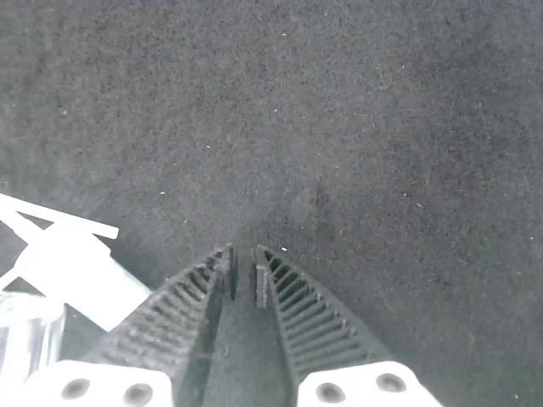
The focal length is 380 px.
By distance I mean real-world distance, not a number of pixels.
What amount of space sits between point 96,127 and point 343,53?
108mm

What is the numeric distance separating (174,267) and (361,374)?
0.094 metres

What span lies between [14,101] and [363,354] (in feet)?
0.533

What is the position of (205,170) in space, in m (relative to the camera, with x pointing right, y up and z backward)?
(-0.030, 0.014, -0.158)

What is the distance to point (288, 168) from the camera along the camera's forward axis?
0.160 meters

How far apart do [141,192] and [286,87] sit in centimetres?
7.4

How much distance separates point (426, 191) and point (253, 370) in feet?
0.335

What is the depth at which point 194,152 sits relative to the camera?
6.22 inches

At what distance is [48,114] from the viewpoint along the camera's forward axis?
0.513 feet

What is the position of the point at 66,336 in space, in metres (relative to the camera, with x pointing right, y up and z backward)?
(-0.079, -0.049, -0.143)

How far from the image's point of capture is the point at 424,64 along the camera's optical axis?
167 mm

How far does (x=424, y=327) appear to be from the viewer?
0.157m

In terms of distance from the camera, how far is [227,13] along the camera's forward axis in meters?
0.164

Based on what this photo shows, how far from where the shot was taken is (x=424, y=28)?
16.8 centimetres

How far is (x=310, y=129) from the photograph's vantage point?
6.38 inches

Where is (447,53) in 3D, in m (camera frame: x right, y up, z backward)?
(0.074, 0.066, -0.168)

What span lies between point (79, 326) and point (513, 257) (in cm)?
17.6

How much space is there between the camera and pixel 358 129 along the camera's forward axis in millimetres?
163
